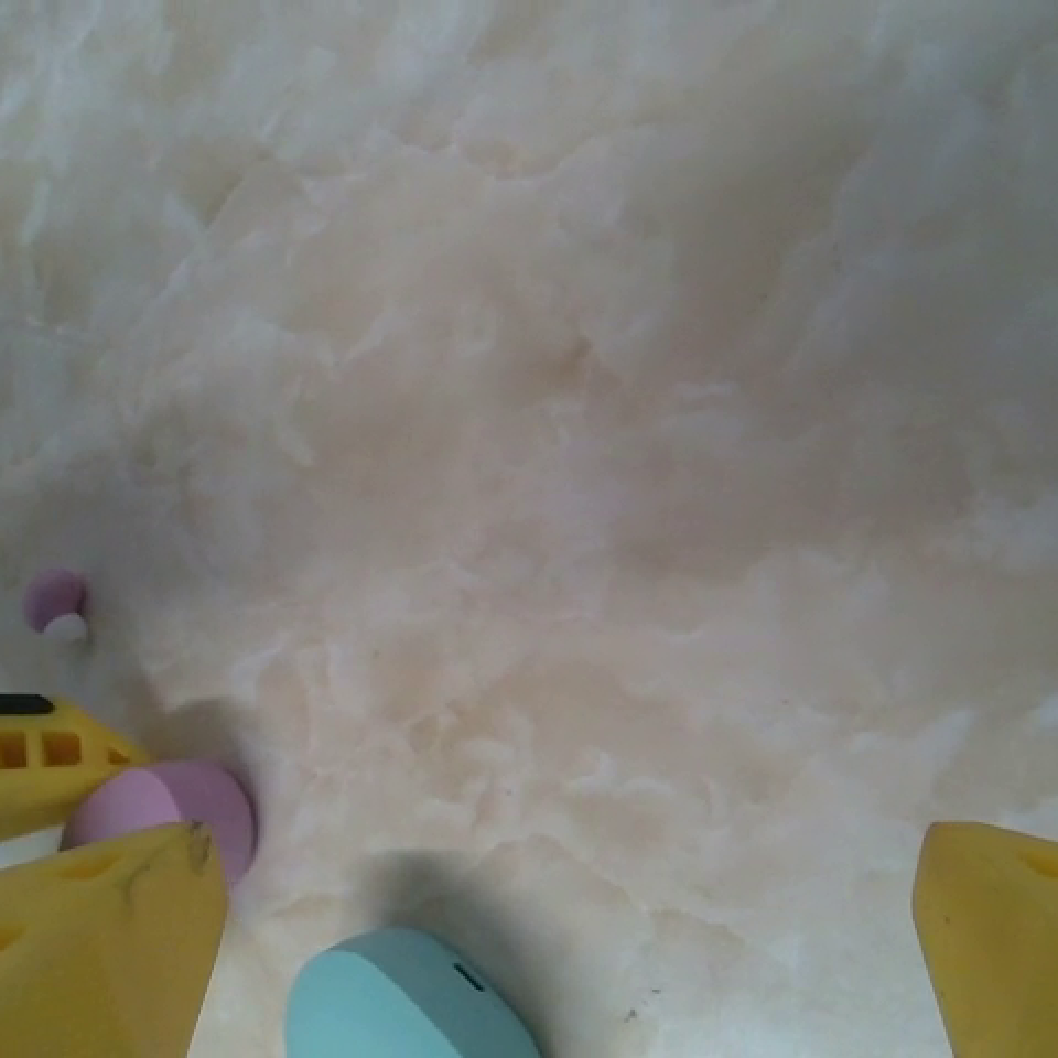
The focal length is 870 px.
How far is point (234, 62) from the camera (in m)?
0.261
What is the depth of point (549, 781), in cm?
18.4
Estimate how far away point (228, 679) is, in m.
0.241
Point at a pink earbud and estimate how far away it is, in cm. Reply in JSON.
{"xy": [58, 600], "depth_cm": 27.4}
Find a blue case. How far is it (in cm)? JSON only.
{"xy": [400, 1001], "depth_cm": 17.2}
